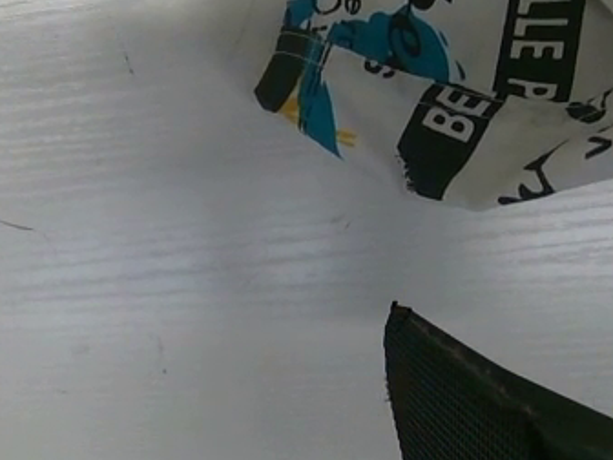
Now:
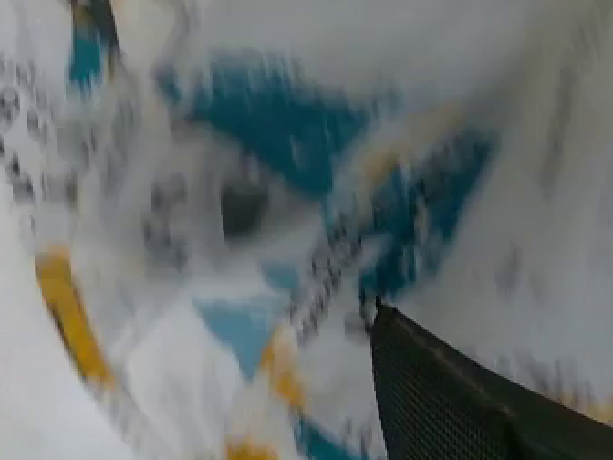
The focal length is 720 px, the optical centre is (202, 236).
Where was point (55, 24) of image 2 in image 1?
out of view
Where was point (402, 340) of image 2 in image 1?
on the gripper
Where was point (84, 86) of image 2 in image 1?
out of view
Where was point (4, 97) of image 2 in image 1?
out of view
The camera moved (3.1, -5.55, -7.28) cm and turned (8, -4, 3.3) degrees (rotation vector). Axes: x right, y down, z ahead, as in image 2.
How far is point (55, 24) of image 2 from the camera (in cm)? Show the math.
In image 1: out of view, so can't triangulate
Estimated depth ≈ 27.1 cm
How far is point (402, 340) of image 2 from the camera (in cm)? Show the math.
In image 1: it moves with the camera, so can't triangulate
Estimated depth ≈ 12.6 cm
